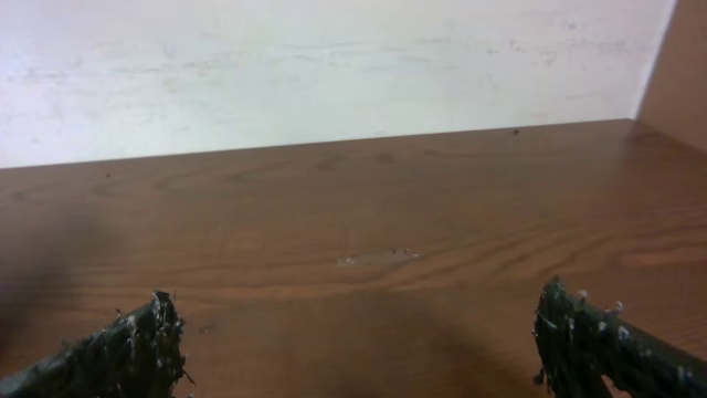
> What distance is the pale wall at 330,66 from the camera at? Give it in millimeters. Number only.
558
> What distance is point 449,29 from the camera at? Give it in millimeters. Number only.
543
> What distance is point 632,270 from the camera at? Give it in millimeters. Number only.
325
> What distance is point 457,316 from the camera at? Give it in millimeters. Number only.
293
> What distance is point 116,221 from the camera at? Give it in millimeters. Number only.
444
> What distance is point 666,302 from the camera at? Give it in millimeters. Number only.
292
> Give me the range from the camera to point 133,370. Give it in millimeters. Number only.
77
